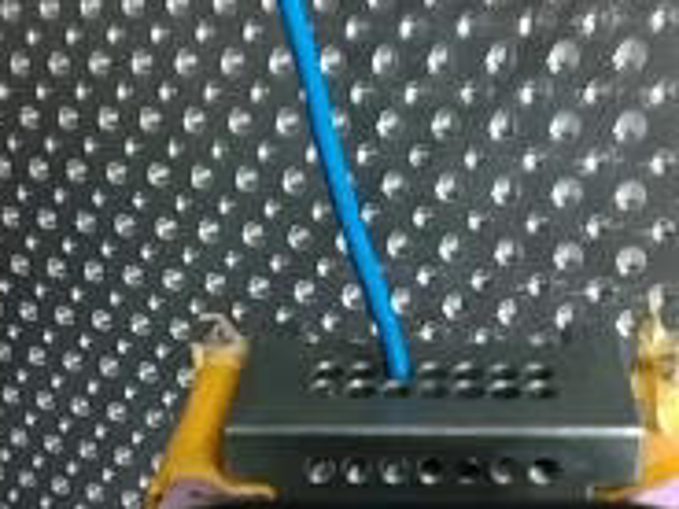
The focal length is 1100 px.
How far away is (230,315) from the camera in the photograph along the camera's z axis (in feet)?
1.37

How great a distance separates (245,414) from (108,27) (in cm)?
31.8

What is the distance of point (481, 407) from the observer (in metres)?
0.12

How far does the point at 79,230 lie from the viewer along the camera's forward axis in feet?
1.47

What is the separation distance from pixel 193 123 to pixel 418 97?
93mm

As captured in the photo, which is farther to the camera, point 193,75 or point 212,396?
point 193,75

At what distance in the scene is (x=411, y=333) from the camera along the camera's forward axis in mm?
377

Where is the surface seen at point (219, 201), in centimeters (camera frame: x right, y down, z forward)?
(-4.3, -1.9, 40.6)

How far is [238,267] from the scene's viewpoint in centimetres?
41.0

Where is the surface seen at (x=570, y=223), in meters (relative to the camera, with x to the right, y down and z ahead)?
(0.071, -0.010, 0.336)

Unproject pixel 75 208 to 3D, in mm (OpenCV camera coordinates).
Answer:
(-103, -18, 445)

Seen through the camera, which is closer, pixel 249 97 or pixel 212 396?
pixel 212 396

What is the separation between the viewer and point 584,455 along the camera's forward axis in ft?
0.37

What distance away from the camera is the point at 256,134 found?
390 millimetres

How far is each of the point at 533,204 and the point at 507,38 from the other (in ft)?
0.17

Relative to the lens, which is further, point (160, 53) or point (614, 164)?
point (160, 53)

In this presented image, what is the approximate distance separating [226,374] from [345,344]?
1.5cm

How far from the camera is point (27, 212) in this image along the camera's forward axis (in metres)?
0.46

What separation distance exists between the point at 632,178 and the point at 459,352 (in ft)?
0.69

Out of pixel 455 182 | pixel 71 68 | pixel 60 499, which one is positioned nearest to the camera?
pixel 455 182

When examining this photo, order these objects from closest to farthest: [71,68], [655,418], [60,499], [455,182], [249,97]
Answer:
[655,418], [455,182], [249,97], [71,68], [60,499]

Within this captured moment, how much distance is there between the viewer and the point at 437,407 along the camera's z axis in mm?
117
